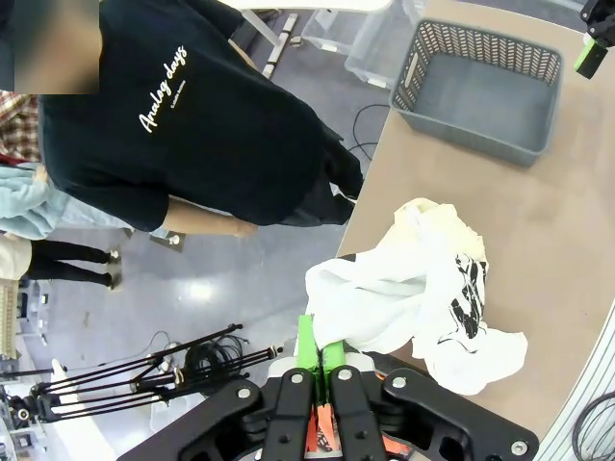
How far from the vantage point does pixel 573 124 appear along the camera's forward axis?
1.766 feet

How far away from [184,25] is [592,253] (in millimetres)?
874

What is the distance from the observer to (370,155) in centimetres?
167.5

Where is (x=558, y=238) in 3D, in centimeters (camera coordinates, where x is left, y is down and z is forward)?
(-48.2, 1.4, 54.6)

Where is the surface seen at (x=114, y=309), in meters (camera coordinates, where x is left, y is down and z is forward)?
(1.668, 0.680, 2.633)

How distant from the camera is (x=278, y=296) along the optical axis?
1.85 metres

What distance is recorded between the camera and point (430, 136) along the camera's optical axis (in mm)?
685

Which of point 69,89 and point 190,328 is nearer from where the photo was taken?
point 69,89

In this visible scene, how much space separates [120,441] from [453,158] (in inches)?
136.32

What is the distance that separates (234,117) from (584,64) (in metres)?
0.58

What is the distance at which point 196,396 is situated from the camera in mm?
1944

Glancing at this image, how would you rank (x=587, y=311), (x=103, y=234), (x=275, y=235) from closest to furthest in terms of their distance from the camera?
1. (x=587, y=311)
2. (x=275, y=235)
3. (x=103, y=234)

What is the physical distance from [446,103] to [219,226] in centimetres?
60.2

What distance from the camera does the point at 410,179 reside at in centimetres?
70.1

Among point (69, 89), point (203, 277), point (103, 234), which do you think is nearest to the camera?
point (69, 89)

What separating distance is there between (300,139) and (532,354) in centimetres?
70.4

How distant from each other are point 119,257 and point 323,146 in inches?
94.06

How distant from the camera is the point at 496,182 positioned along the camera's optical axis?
2.021 ft

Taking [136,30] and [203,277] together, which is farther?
[203,277]

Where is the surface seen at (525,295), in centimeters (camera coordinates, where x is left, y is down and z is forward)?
(-41.8, 12.5, 57.0)

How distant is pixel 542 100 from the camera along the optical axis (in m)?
0.57

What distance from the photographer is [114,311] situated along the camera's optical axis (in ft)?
8.63

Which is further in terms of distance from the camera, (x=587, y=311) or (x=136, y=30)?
(x=587, y=311)
